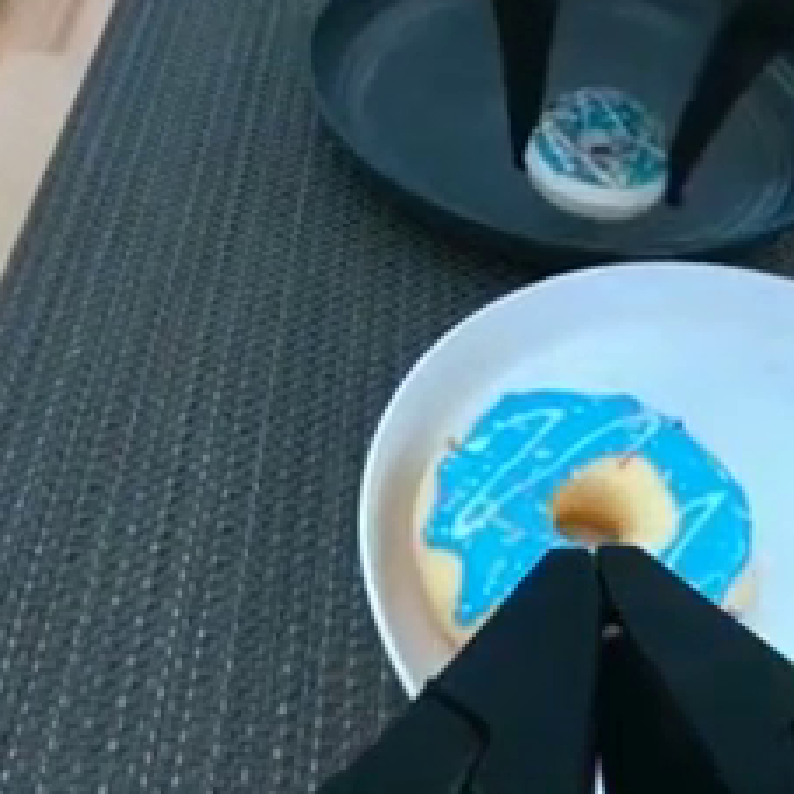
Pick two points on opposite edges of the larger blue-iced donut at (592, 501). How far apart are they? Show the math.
Actual span ≈ 7.7 cm
Edges: (421, 523), (741, 486)
Apparent span = √((741 − 421)² + (523 − 486)²) = 322 px
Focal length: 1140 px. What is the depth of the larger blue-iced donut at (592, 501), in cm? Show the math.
Distance from the camera = focal length × actual span / apparent span = 1140 × 7.7 / 322 = 27.3 cm
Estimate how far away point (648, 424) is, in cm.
28.5
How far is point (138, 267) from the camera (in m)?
0.35
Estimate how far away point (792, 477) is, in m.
0.32
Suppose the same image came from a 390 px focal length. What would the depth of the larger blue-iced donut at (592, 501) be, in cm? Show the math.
Distance from the camera = focal length × actual span / apparent span = 390 × 7.7 / 322 = 9.3 cm
